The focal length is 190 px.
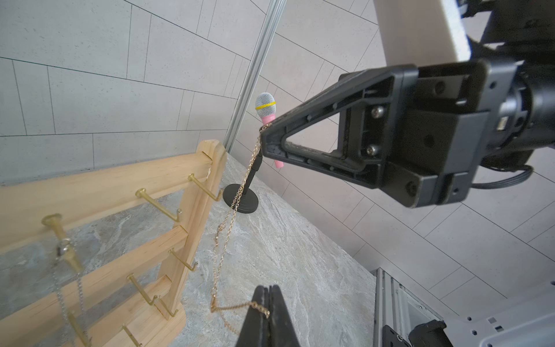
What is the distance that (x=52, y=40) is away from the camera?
31.6 cm

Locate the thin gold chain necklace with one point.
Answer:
(223, 228)

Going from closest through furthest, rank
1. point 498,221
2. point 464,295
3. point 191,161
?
point 191,161
point 498,221
point 464,295

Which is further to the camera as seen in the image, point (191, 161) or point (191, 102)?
point (191, 102)

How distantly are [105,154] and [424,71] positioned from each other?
0.609 m

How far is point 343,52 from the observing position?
0.552 meters

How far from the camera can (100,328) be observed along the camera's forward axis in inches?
7.57

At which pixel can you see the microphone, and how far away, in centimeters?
(265, 104), 44.8 centimeters

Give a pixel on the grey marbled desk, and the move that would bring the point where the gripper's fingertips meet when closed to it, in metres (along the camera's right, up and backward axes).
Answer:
(285, 255), offset (0.041, -0.130, -0.411)

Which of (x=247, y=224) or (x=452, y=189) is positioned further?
(x=247, y=224)

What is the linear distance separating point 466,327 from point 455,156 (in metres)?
0.396

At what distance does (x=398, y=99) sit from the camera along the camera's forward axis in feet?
0.353

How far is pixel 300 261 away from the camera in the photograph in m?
0.515

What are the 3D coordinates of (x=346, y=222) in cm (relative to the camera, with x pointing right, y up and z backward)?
(26.4, -13.2, -67.1)

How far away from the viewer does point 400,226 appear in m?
0.592

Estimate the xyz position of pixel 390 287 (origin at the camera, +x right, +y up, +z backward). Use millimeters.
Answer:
(366, -300, -586)

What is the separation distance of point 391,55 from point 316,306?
45.5cm

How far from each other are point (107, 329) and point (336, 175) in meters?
0.259

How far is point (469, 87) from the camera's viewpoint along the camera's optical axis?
8.8 centimetres

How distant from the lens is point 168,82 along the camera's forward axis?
1.622 feet
